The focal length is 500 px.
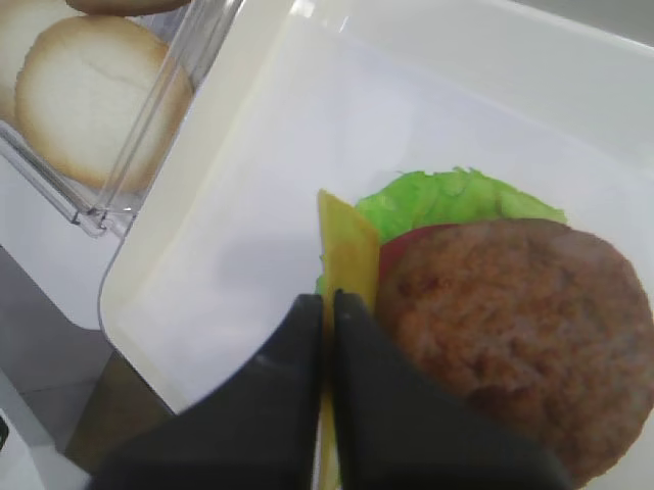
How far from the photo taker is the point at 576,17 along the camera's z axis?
202 mm

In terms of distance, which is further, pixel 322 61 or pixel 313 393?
pixel 322 61

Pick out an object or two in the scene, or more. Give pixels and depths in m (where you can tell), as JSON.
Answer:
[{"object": "patty", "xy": [510, 317], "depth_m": 0.160}, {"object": "red tomato slice", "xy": [402, 248], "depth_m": 0.185}, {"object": "cheese", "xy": [346, 250]}]

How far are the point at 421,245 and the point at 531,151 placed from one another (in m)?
0.068

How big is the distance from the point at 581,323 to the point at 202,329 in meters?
0.190

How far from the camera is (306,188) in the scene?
0.253m

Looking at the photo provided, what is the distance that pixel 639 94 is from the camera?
18.9 centimetres

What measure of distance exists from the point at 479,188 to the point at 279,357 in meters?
0.125

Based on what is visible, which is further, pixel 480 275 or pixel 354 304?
pixel 480 275

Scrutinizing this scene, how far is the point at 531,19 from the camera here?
21.1cm

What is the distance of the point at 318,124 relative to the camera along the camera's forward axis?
25.4 cm

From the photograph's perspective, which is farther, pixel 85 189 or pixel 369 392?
pixel 85 189

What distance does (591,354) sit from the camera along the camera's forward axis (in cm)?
14.8

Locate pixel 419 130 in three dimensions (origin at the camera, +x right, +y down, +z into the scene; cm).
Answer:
(4.1, -4.6, 22.8)

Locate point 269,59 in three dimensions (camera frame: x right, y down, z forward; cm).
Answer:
(-3.3, -9.3, 27.3)

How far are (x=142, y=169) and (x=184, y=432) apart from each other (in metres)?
0.233

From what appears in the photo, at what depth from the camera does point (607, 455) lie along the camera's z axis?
143mm

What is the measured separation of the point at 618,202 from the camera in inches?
7.40
